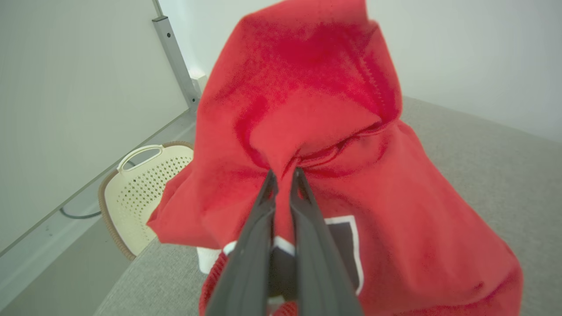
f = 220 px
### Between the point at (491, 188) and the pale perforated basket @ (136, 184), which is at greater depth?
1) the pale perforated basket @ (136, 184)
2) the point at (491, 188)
1)

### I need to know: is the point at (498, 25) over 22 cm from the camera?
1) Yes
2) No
1)

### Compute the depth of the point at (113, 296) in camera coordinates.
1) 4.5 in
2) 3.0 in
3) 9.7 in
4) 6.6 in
4)

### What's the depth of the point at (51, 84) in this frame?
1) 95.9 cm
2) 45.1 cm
2)

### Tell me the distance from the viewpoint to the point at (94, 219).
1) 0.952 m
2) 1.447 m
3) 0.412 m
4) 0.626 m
4)

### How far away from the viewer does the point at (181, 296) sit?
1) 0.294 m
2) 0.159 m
2)

